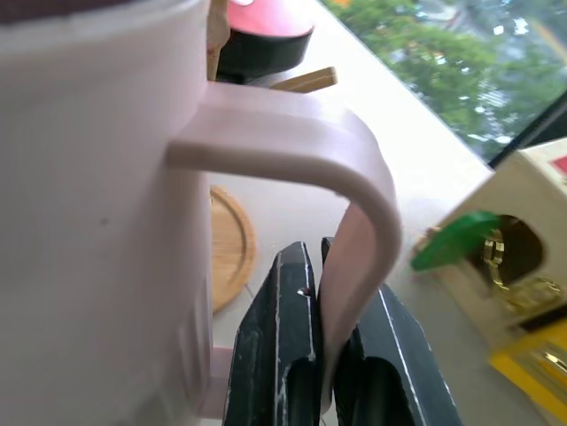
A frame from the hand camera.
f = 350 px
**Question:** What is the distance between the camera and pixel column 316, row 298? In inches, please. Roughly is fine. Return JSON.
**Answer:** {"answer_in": 3}

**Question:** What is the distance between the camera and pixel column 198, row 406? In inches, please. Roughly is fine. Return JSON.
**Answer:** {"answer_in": 4}

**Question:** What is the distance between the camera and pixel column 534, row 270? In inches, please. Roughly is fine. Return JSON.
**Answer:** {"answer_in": 9}

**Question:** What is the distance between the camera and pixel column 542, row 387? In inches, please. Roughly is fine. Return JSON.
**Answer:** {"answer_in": 9}

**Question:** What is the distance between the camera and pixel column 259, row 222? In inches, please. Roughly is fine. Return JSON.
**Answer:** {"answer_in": 12}

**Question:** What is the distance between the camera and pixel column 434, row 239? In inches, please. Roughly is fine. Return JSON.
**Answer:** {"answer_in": 11}

